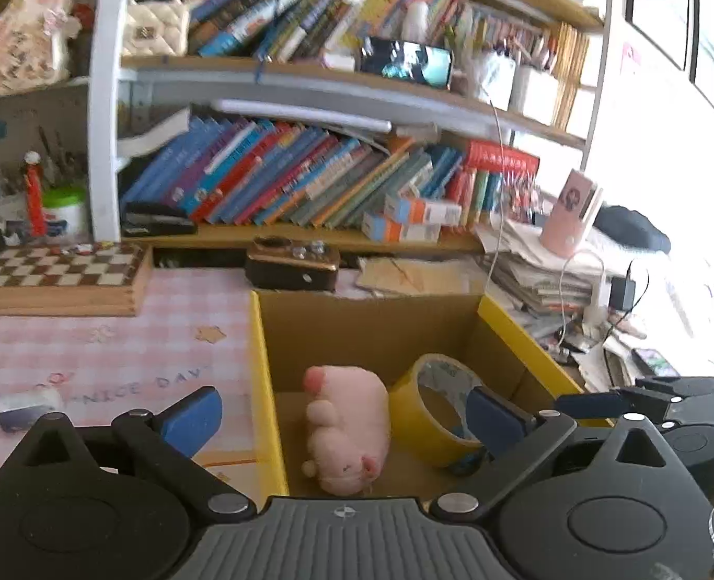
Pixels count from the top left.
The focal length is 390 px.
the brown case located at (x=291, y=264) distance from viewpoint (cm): 53.6
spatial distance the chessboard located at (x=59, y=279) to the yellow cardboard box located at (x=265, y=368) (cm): 36.8
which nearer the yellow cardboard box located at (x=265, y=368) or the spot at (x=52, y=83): yellow cardboard box located at (x=265, y=368)
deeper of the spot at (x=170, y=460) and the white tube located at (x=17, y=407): white tube located at (x=17, y=407)
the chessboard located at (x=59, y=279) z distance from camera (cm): 39.8
